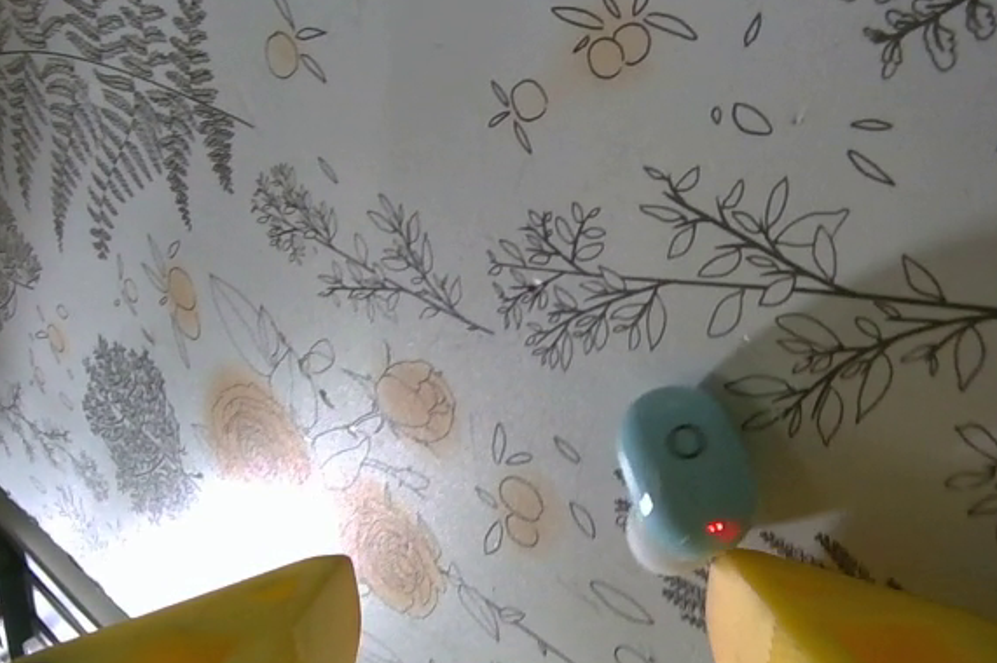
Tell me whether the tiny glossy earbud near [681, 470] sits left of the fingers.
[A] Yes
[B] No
[B] No

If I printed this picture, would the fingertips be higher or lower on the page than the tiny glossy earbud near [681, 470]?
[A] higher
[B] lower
[B] lower

